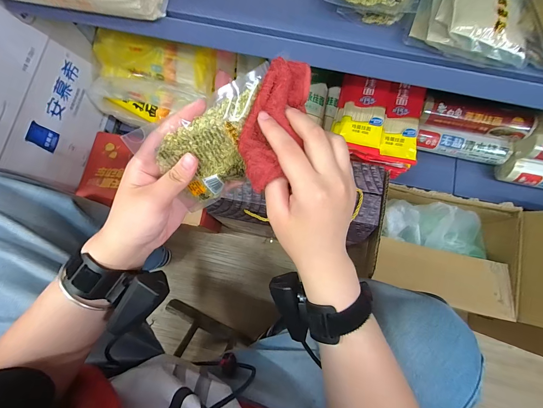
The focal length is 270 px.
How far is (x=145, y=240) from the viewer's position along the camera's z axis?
0.254 meters

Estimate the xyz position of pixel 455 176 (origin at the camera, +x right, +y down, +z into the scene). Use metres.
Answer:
(0.506, -0.076, 0.731)

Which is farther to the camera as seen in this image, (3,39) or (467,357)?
(3,39)

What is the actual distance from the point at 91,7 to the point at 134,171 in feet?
0.928

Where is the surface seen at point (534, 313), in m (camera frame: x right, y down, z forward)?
(0.651, 0.271, 0.657)

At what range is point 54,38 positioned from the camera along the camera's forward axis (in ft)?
1.668

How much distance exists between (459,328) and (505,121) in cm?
56.9

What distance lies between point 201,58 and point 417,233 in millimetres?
647

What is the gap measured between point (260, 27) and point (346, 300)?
0.384 metres

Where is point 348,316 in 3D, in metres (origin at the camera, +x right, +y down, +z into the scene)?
(0.070, 0.101, 0.239)

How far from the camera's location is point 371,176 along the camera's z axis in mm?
458

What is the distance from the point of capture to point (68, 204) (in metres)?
0.432

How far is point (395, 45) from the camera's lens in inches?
14.11

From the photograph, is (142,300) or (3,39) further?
(3,39)

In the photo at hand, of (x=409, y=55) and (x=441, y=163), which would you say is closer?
(x=409, y=55)

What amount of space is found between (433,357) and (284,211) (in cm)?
22.5

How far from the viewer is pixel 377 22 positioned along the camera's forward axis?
367 millimetres

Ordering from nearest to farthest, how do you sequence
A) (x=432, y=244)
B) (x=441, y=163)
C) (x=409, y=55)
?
1. (x=409, y=55)
2. (x=432, y=244)
3. (x=441, y=163)

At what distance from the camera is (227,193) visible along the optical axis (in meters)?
0.447

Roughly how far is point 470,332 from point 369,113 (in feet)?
1.369

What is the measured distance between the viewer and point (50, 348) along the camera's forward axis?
0.851 ft

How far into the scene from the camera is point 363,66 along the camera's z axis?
0.388 metres

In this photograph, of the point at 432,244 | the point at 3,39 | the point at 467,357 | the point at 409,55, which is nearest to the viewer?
the point at 467,357
